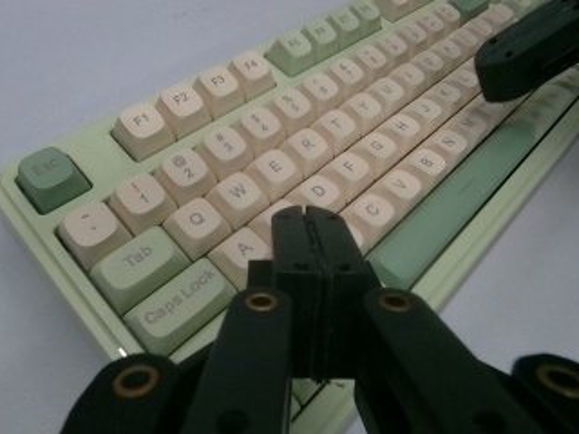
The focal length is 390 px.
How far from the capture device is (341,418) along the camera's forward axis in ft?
0.368

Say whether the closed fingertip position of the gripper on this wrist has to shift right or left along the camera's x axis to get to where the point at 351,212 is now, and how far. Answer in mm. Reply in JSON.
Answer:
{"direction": "right", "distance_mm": 21}

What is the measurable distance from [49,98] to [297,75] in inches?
5.14

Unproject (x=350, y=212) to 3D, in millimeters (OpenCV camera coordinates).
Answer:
(22, -2, 148)

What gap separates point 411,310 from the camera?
66mm

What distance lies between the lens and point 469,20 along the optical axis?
0.245 m

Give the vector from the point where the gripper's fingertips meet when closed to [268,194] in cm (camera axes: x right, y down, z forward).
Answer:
(-1.0, -1.6, 3.4)

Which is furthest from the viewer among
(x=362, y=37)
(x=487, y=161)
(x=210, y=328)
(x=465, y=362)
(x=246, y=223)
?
(x=362, y=37)

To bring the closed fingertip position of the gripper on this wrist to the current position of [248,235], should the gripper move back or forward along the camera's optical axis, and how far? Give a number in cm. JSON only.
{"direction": "forward", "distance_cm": 2.0}

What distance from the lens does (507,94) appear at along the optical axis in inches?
6.72

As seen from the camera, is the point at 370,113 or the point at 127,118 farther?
the point at 370,113

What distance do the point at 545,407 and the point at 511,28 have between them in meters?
0.178

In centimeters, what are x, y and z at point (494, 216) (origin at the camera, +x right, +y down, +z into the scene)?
(8.3, 0.0, 16.6)

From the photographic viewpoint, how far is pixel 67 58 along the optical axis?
0.713 ft

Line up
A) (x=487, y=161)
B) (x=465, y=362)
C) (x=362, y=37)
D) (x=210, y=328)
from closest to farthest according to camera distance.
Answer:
(x=465, y=362) < (x=210, y=328) < (x=487, y=161) < (x=362, y=37)

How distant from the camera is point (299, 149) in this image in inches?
6.26

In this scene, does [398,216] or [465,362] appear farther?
[398,216]

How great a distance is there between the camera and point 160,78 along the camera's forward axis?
21.9 cm

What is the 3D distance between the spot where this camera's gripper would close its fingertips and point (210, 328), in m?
0.037

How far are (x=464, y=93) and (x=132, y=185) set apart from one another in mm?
164

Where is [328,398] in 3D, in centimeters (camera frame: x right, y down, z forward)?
(1.1, 5.1, 11.2)

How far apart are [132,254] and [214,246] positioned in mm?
27

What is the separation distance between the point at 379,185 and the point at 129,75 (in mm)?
154

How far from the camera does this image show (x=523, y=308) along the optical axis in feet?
0.555

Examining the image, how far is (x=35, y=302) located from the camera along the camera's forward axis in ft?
0.455

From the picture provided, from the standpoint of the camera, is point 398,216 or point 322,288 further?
point 398,216

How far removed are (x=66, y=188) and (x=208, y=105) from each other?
0.066 metres
